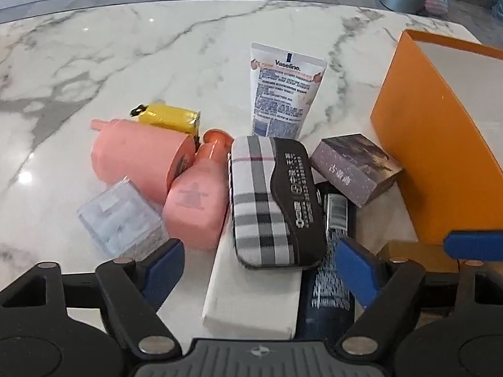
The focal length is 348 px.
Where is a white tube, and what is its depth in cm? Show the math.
Pixel: (284, 93)
Edges: (250, 87), (312, 102)
Size in the image = √((312 - 250)² + (102 - 87)²) = 64 px
Physical size ≈ 5.0 cm
Depth = focal length · physical size / size in the image = 348 · 5.0 / 64 = 27.2 cm
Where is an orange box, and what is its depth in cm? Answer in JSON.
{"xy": [434, 149], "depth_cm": 25.5}
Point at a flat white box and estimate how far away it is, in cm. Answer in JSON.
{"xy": [253, 298], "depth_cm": 20.5}
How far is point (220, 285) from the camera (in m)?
0.21
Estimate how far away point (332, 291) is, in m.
0.21
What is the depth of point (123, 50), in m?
0.41
